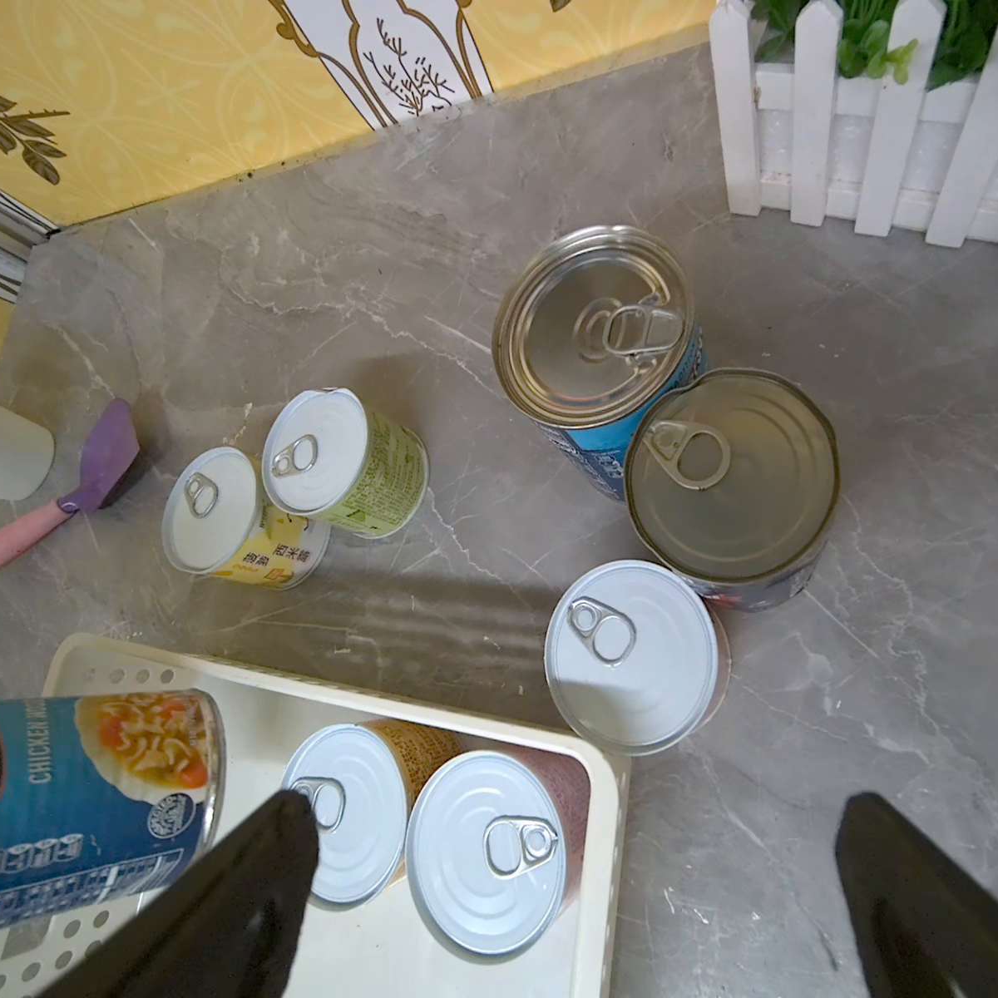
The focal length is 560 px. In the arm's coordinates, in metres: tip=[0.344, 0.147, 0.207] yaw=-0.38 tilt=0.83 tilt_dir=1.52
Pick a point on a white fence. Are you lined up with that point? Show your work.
White fence: at (945, 164)
Spot straight below the gripper: (705, 741)
Offset right in the image ≈ 0.132 m
Offset up in the image ≈ 0.243 m
Image right, in the arm's axes = (cos(yaw), sin(yaw)) = (cos(-0.38), sin(-0.38)) = (0.929, -0.371)
Image up, in the arm's axes = (-sin(yaw), cos(yaw)) = (0.371, 0.929)
Move = offset right × image right + offset up × image up = 0.132 × (0.929, -0.371) + 0.243 × (0.371, 0.929) = (0.213, 0.177) m
Goal = tip + move = (0.344, 0.147) + (0.213, 0.177) = (0.557, 0.324) m
Length of the move = √(0.213² + 0.177²) = 0.277 m
Lined up (within 0.02 m)? 0.277 ≥ 0.02, so no
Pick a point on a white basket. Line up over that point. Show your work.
White basket: at (368, 947)
Spot straight below the gripper: (705, 741)
Offset right in the image ≈ -0.188 m
Offset up in the image ≈ -0.104 m
Image right, in the arm's axes = (cos(yaw), sin(yaw)) = (cos(-0.38), sin(-0.38)) = (0.929, -0.371)
Image up, in the arm's axes = (-sin(yaw), cos(yaw)) = (0.371, 0.929)
Move = offset right × image right + offset up × image up = -0.188 × (0.929, -0.371) + (-0.104) × (0.371, 0.929) = (-0.213, -0.027) m
Goal = tip + move = (0.344, 0.147) + (-0.213, -0.027) = (0.131, 0.120) m
Length of the move = √((-0.213)² + (-0.027)²) = 0.215 m
Lined up already (within 0.02 m)? 0.215 ≥ 0.02, so no
